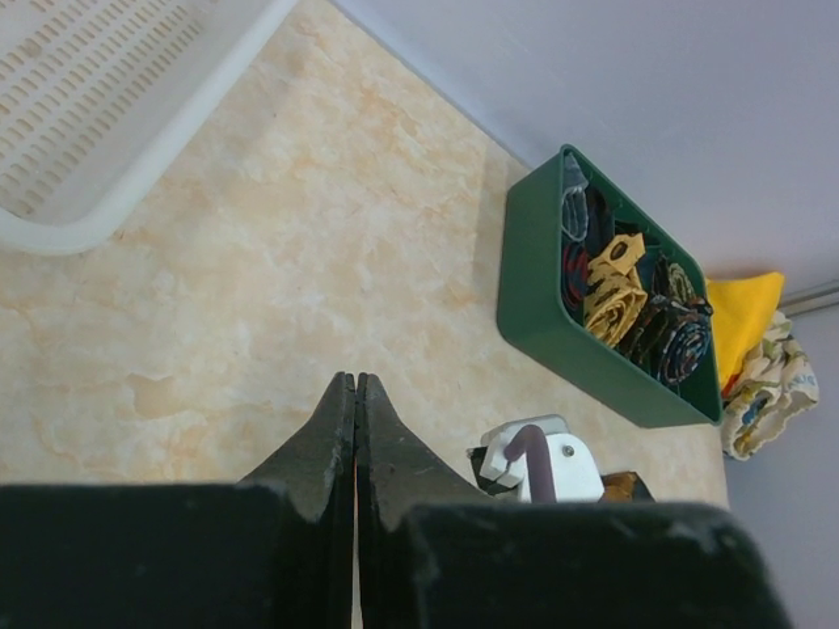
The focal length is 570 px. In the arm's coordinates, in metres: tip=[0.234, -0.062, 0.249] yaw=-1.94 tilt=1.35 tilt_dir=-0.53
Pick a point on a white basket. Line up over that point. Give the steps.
White basket: pixel (16, 108)
Spot straight below the gripper: (110, 487)
Offset right in the image ≈ -0.100 m
Offset up in the image ≈ 0.221 m
Image right, in the arm's axes = (cos(yaw), sin(yaw)) = (cos(-1.94), sin(-1.94)) = (-0.361, -0.933)
Image up, in the arm's axes = (-sin(yaw), cos(yaw)) = (0.933, -0.361)
Move = offset right · image right + offset up · image up = -0.100 · (-0.361, -0.933) + 0.221 · (0.933, -0.361) = (0.242, 0.014) m
Target = tip + move = (0.234, -0.062) + (0.242, 0.014) = (0.476, -0.048) m
Distance to move = √(0.242² + 0.014²) = 0.242 m
Lined up already (within 0.02 m)? 0.242 ≥ 0.02, so no
